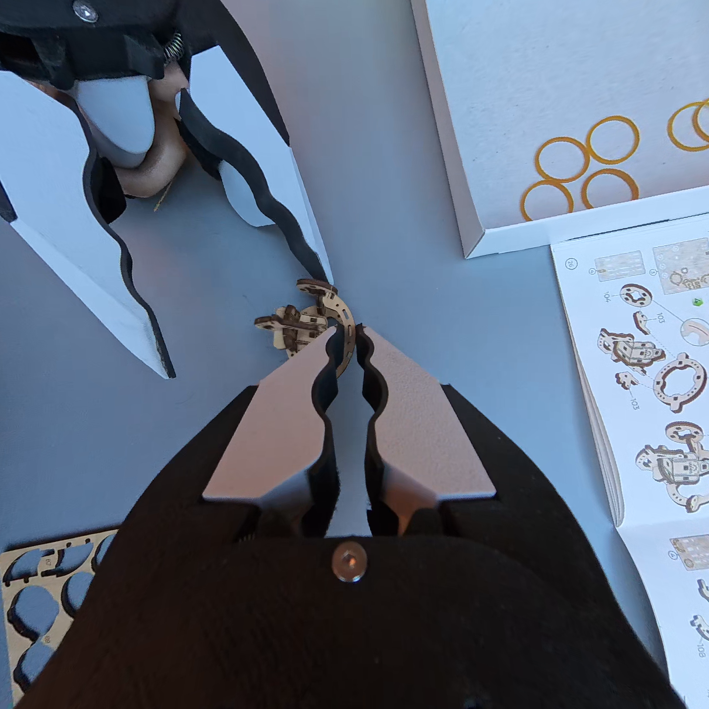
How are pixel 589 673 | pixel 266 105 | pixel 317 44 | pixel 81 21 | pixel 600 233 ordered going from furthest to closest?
pixel 317 44 → pixel 600 233 → pixel 266 105 → pixel 81 21 → pixel 589 673

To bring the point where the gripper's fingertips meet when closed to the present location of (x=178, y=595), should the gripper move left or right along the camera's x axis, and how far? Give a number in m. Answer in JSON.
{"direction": "left", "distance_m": 0.026}

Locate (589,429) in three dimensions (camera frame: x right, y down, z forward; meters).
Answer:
(0.127, 0.040, 0.160)

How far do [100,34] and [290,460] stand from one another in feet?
0.49

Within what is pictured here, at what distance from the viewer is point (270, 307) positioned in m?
0.18

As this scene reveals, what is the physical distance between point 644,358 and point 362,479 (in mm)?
163

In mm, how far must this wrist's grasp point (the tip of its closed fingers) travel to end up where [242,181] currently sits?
91

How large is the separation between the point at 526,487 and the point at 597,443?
129mm

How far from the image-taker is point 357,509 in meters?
0.17

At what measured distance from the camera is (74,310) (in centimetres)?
18.9

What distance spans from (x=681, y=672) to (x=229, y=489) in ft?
0.73

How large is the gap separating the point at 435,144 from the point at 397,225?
5.3 centimetres

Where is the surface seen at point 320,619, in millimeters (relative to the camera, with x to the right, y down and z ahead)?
(-5, 39, 44)

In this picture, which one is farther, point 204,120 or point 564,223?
point 564,223

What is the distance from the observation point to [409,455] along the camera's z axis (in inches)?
2.86

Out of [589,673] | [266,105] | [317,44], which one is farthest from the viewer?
[317,44]

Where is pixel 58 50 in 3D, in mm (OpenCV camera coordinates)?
(-92, -95, 93)

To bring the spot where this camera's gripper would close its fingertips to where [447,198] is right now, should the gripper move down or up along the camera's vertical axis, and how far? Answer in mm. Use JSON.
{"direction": "up", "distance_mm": 78}

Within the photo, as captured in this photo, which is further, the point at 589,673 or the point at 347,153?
the point at 347,153

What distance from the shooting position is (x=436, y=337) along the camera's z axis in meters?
0.17

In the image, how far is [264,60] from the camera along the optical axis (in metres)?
0.19

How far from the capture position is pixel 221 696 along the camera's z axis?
38 mm

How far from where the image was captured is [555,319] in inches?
6.49

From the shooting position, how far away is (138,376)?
0.18 m

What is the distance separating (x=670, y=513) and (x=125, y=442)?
298 millimetres

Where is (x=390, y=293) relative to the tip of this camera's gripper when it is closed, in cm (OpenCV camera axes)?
(2.3, -2.2, 2.0)
